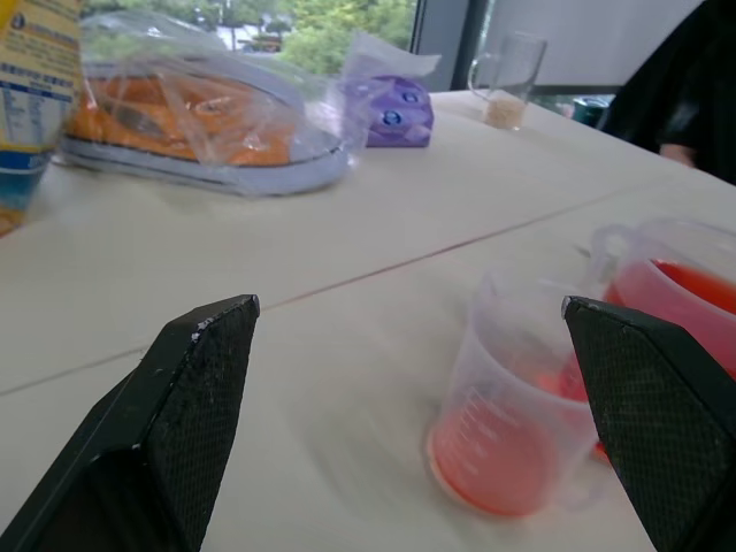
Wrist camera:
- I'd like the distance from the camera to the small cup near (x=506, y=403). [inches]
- 6.8 in
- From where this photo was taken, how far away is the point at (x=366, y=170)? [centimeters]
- 47.2 cm
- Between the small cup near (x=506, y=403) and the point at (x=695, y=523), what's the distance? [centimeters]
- 11.3 cm
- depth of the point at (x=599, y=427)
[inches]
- 3.4 in
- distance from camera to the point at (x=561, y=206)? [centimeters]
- 46.9 cm
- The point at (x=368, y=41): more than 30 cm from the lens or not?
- yep
